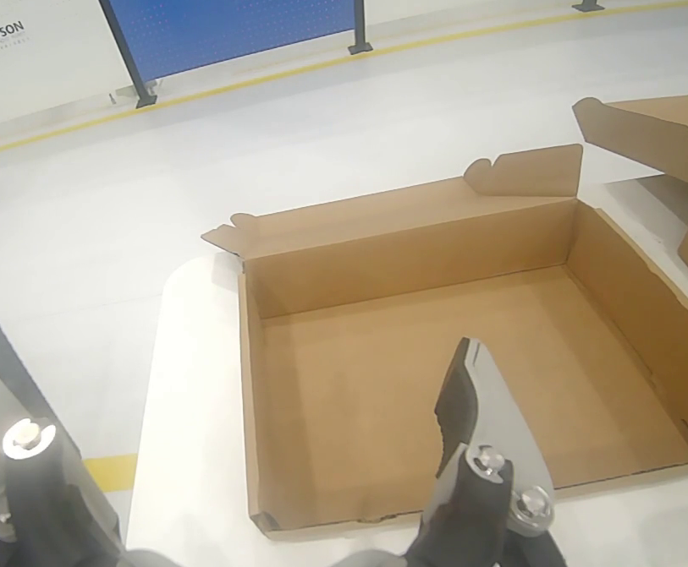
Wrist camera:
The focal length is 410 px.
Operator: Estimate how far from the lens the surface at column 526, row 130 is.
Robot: 207 cm
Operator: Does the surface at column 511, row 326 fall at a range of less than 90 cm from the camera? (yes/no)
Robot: yes
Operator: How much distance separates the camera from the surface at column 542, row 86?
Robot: 237 cm
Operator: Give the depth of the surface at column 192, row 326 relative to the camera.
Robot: 41 cm
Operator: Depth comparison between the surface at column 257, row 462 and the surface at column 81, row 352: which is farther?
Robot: the surface at column 81, row 352
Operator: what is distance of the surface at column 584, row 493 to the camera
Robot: 28 cm
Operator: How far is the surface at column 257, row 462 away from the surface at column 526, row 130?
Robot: 218 cm
